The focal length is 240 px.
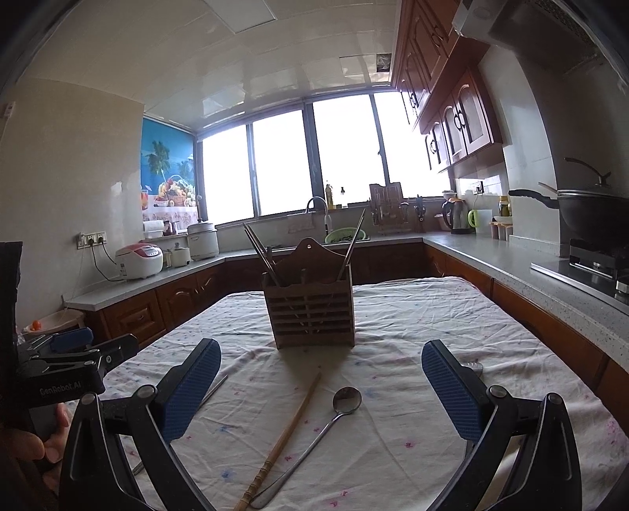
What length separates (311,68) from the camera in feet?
4.80

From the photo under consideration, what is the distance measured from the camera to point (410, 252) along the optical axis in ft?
4.70

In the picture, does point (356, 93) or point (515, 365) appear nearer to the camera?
point (515, 365)

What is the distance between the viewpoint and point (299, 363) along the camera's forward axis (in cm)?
35.4

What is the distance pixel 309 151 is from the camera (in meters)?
2.14

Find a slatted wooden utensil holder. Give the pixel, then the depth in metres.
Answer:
(311,311), 0.388 metres

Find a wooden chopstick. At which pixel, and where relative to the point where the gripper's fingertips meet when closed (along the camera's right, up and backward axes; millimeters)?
(289, 431), offset (-33, -134, -85)

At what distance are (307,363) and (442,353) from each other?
293 millimetres

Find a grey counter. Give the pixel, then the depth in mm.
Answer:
(511, 267), 494 mm

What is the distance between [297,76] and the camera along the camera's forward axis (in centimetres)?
157.7

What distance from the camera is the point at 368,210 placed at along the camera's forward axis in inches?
76.35

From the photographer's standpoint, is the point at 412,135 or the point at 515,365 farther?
the point at 412,135

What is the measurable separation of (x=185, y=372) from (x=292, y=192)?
234.1cm

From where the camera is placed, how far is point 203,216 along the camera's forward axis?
95.60 inches

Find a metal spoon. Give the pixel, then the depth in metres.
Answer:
(334, 417), 0.232 metres

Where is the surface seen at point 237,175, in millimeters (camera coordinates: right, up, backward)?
(-873, 999, -2325)

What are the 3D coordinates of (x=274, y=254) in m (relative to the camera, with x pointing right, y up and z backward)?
(-0.303, 0.107, -1.623)

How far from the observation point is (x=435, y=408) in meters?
0.21

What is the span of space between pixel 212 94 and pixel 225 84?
17.5 centimetres

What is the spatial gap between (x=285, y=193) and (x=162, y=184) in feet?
4.01

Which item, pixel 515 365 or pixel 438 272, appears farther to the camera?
pixel 438 272
